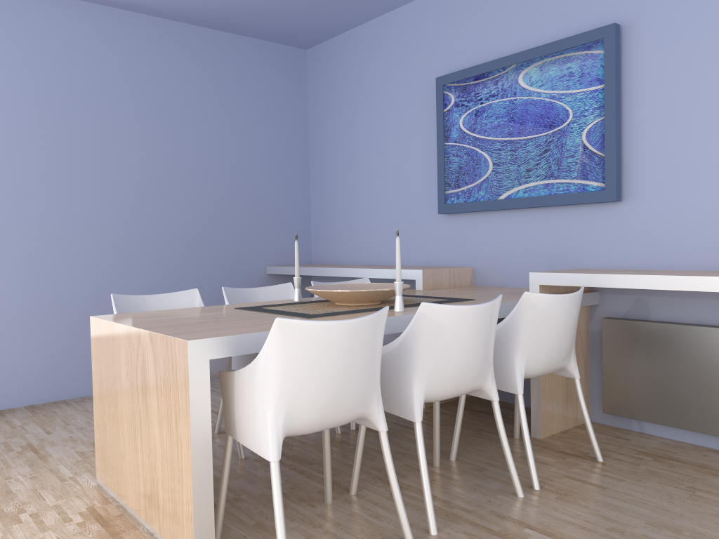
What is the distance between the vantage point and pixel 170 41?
4.62 meters

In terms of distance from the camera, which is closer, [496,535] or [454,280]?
[496,535]

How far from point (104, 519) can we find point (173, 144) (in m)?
3.02

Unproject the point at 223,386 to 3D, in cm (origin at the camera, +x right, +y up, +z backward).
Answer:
(-45, -39, -206)

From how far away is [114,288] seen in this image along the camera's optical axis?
439cm

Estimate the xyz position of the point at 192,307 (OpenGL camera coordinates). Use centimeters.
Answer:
(-86, -19, -319)

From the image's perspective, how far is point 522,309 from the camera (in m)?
2.56

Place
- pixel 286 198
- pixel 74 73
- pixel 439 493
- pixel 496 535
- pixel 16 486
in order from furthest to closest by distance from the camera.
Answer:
pixel 286 198
pixel 74 73
pixel 16 486
pixel 439 493
pixel 496 535

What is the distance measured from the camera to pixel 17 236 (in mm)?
4000

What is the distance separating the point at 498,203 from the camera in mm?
3770

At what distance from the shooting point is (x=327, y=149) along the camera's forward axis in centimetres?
521

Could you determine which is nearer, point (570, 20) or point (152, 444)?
point (152, 444)

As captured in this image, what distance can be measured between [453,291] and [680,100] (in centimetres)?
150

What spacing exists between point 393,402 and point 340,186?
304cm

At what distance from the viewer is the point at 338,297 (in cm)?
276

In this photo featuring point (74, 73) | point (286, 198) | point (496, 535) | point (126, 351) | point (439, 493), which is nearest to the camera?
point (496, 535)

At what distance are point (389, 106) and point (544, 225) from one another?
161 cm

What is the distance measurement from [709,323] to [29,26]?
4.34 meters

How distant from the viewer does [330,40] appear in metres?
5.12

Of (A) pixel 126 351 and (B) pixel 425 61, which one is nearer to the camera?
(A) pixel 126 351

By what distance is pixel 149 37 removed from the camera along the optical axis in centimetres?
452

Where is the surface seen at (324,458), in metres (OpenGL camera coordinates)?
(-0.14, -0.72, -2.37)

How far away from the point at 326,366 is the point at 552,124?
226cm
